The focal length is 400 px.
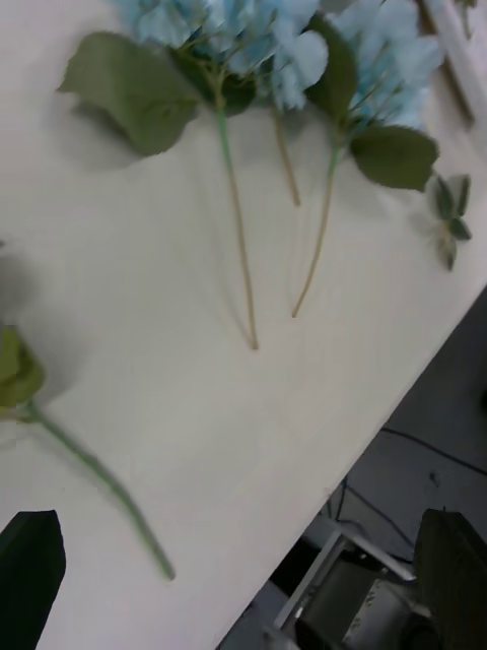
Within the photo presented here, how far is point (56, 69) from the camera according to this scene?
0.915 ft

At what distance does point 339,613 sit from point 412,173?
1.815ft

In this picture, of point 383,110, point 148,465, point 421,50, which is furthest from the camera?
point 383,110

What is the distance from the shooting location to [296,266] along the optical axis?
0.388 metres

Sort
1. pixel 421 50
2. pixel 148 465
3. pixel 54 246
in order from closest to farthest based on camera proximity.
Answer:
1. pixel 54 246
2. pixel 148 465
3. pixel 421 50

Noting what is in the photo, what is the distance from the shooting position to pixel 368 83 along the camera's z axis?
1.240 ft

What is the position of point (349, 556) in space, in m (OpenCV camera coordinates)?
(0.162, 0.346, 0.590)

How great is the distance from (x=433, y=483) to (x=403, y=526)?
0.243m

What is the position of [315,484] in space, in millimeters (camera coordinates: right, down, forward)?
(72, 156, 387)

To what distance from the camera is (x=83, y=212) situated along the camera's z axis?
0.285 meters

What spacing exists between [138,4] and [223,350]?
26.6cm

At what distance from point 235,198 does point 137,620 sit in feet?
1.129

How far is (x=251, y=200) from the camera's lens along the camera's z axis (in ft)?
1.192

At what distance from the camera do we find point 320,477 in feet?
1.285

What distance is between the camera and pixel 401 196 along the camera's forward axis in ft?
1.579

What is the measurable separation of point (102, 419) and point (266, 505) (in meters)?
0.169

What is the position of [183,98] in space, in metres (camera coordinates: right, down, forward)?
(-0.048, -0.187, 0.325)

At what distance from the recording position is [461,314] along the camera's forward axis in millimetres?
541

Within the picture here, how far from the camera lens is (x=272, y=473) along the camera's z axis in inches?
14.21

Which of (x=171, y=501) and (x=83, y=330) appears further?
(x=171, y=501)

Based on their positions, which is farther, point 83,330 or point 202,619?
point 202,619

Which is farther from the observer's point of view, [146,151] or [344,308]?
[344,308]

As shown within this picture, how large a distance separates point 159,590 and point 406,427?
1.505 m
